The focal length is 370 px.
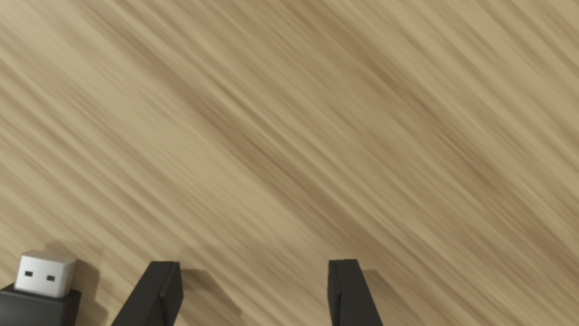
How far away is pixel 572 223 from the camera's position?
0.444 ft

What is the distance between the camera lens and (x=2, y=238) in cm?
12.4

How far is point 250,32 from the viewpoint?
0.126 meters

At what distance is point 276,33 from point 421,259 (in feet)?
0.310

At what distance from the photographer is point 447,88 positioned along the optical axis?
0.130m

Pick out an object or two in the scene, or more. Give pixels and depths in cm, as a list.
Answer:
- plug [36,304]: 11.5 cm

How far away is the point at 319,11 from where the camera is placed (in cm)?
12.7

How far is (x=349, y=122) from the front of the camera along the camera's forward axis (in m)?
0.129

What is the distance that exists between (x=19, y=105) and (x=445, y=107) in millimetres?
145

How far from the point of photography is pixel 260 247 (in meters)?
0.129

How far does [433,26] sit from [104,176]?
124mm

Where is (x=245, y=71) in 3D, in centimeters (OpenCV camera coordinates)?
(-1.5, -3.1, 12.6)

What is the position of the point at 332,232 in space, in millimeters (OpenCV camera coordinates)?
(15, 25, 130)

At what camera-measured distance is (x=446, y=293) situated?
0.439 feet

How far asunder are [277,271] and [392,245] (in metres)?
0.042
